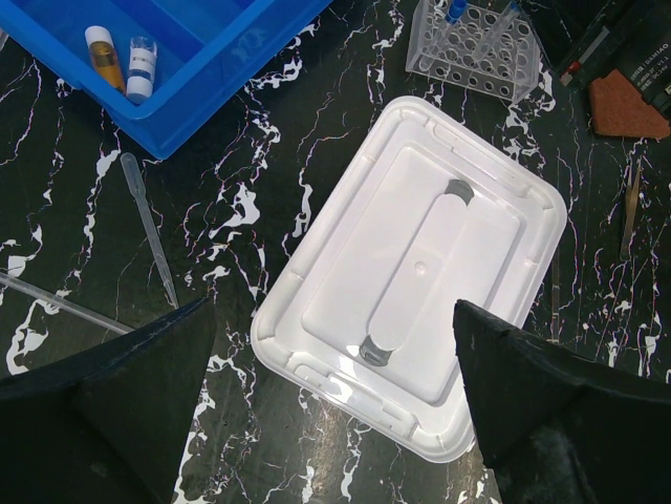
Estimate the left/right move needed to align the gripper with the amber vial at 99,39. Roughly is fine. Reply in plain English.
20 cm left.

I need the distance from the fingertips to the plastic pipette at 129,163. Roughly is fine. Reply in plain English.
It measures 29 cm.

How far off are the gripper fingertips from the blue bin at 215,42? Roughly is fine. Reply in plain English.
25 cm in a straight line.

Is the white-capped vial at 143,47 less than 50 cm from where the fingers end? Reply YES or NO.
YES.

